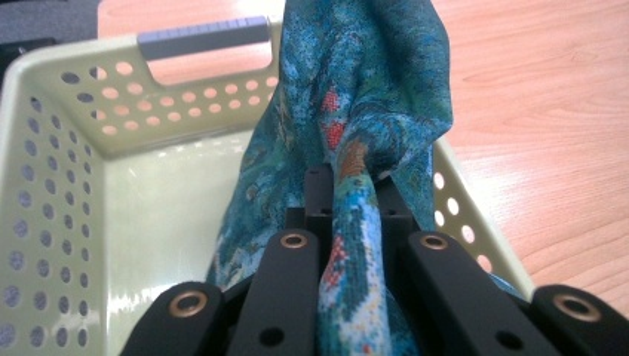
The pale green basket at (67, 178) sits 0.185 m from the camera.
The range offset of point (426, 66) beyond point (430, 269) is 0.034 m.
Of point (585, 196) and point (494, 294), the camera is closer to point (494, 294).
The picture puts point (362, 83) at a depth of 0.115 m.
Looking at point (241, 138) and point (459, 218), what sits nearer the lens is point (459, 218).
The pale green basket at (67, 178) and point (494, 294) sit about 0.218 m from each other.
